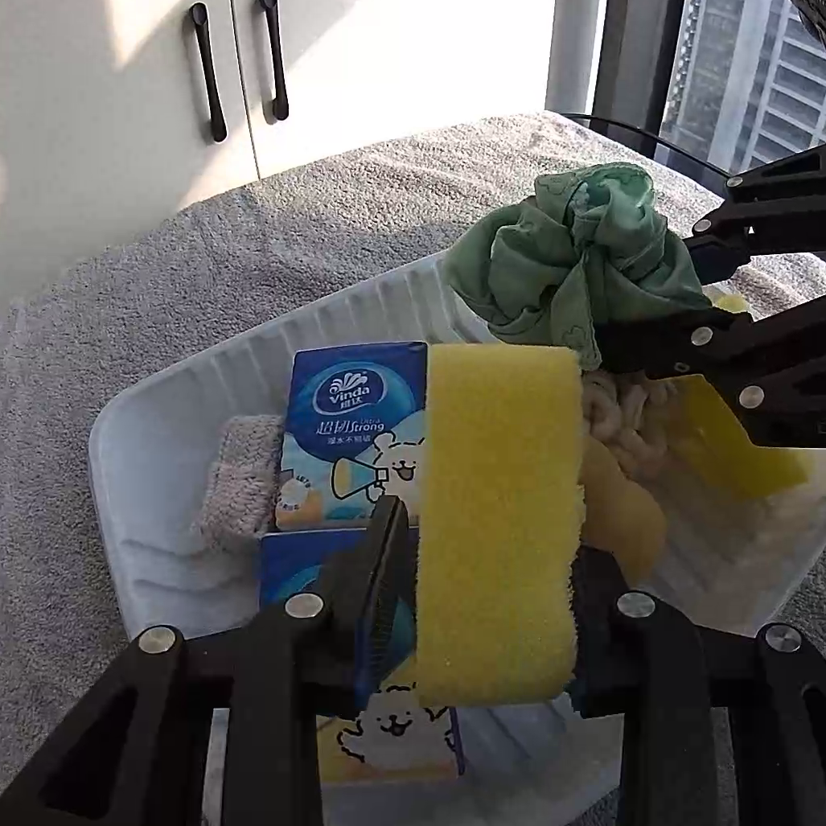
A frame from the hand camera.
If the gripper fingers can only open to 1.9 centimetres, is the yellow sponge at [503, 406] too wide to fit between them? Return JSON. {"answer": true}
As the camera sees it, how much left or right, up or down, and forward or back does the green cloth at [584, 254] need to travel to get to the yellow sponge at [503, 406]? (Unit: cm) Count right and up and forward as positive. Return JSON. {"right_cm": -2.9, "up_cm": -4.5, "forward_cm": -4.4}
